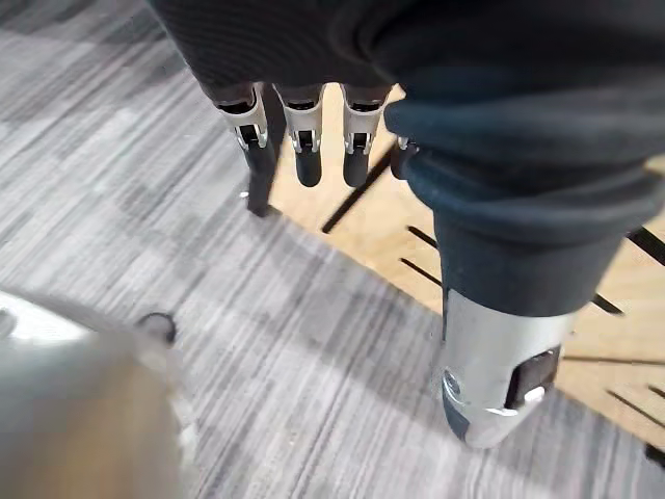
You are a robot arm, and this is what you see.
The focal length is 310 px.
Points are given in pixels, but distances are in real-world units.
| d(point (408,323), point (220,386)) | 41.8 cm |
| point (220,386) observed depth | 61.2 cm |
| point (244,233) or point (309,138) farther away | point (244,233) |
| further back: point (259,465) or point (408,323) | point (408,323) |
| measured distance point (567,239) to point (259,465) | 69.4 cm |
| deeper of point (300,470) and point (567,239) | point (300,470) |
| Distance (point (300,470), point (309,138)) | 65.2 cm |
